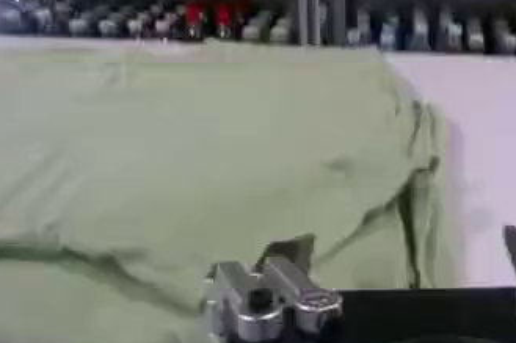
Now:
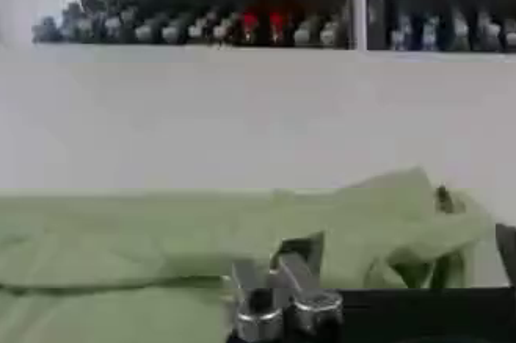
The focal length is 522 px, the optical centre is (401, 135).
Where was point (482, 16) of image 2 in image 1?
[444, 16]
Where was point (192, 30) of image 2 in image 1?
[132, 24]
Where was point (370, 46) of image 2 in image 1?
[326, 44]
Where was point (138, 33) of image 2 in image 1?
[73, 26]
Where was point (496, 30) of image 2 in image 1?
[458, 31]
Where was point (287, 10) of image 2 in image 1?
[236, 4]
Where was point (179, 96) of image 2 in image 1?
[40, 97]
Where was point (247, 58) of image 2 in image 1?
[141, 54]
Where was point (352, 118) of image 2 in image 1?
[241, 127]
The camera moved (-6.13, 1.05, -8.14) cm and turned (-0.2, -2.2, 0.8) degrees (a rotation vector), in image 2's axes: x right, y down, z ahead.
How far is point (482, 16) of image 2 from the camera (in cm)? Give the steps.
Match in image 1: (444, 16)
Lens distortion: small
With the camera's turn undone = (444, 16) rotated by (0.2, 2.2, -0.8) degrees = (463, 13)
Shift in x = 463 − 482 = -19 px
Pixels from centre = 463 − 401 = 62 px
Depth = (focal length × move right − pixels from centre × move ahead) / shift = (522 × (-6.13) − 62 × (-8.14)) / (-19) = (-3199.86 − (-504.68)) / (-19) = -2695.18 / (-19) = 141.9 cm
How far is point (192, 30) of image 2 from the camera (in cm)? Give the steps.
Match in image 1: (132, 24)
Lens distortion: small
With the camera's turn undone = (132, 24) rotated by (0.2, 2.2, -0.8) degrees = (155, 28)
Shift in x = 155 − 192 = -37 px
Pixels from centre = 155 − 401 = -246 px
Depth = (focal length × move right − pixels from centre × move ahead) / shift = (522 × (-6.13) − (-246) × (-8.14)) / (-37) = (-3199.86 − 2002.44) / (-37) = -5202.3 / (-37) = 140.6 cm
